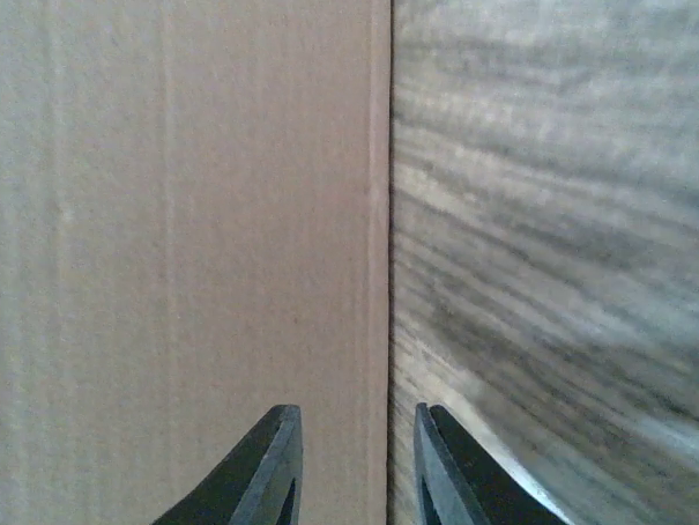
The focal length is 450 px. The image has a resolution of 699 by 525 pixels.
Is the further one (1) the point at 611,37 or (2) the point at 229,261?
(2) the point at 229,261

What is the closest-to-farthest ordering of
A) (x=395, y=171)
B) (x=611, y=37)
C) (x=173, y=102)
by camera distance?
(x=611, y=37) < (x=173, y=102) < (x=395, y=171)

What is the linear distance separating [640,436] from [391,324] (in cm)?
6.5

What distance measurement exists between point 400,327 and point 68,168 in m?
0.085

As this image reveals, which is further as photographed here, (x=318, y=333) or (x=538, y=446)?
(x=318, y=333)

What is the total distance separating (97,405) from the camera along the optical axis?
95 millimetres

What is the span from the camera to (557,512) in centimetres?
8.6

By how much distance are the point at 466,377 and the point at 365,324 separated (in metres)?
0.030

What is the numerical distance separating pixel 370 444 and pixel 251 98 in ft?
0.312

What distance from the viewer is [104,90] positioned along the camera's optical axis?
9.0 centimetres

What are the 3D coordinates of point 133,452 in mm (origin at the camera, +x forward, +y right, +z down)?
(98, -48, 42)

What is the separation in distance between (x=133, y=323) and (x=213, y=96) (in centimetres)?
5.2

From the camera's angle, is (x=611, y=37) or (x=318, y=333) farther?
(x=318, y=333)

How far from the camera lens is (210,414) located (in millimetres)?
105

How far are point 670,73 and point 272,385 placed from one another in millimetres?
100

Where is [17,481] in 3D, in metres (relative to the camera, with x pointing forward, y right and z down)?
(0.089, -0.067, 0.044)

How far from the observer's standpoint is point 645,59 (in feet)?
0.234

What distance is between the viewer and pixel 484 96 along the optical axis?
0.319ft

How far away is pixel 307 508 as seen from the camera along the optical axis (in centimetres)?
11.8

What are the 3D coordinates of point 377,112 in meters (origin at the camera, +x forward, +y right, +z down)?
(0.119, 0.007, -0.039)

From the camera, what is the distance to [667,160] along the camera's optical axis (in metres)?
0.069

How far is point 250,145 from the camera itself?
10.4 centimetres

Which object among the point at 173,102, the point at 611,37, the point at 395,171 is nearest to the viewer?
the point at 611,37
